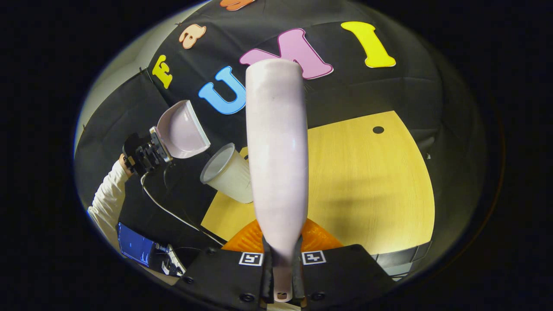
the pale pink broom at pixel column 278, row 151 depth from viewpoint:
3.0in
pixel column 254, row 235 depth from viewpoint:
3.7in
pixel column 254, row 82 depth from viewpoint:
2.8in
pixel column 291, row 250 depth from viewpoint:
3.5in
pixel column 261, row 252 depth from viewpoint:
2.9in
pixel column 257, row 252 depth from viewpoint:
2.9in
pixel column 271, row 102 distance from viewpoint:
2.8in
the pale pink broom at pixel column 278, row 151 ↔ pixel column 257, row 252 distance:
3.2in
